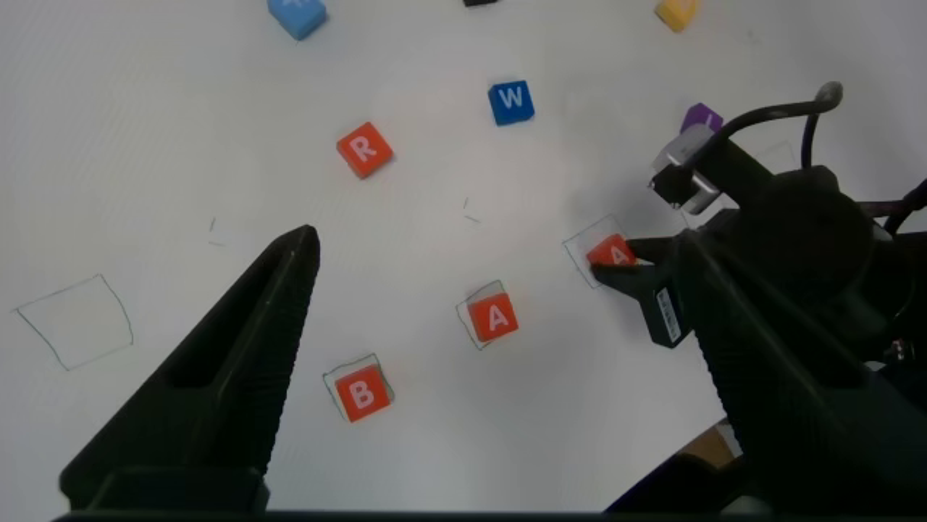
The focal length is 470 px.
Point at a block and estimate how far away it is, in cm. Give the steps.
Pixel: (365, 150)
Opposite edges: (352, 133), (378, 167)
Size in pixels = sqrt((378 - 352)^2 + (167 - 133)^2) = 43 px
True size: about 3.1 cm
Distance from the camera = focal length * true size / size in pixels = 470 * 3.1 / 43 = 33.9 cm
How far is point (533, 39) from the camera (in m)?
0.405
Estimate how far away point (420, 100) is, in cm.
37.1
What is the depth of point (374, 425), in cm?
33.6
